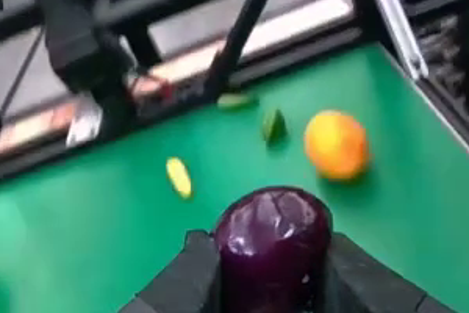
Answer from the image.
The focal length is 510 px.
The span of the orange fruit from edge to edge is 6 cm.
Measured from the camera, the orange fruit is 46 cm away.
